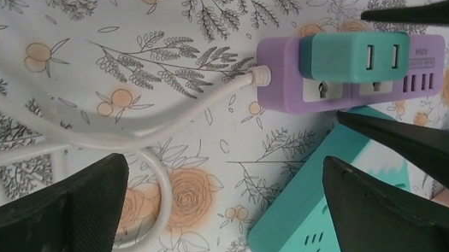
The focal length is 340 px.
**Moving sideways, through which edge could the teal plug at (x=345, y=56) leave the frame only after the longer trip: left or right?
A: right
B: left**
B

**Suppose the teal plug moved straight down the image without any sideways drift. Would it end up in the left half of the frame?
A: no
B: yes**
A

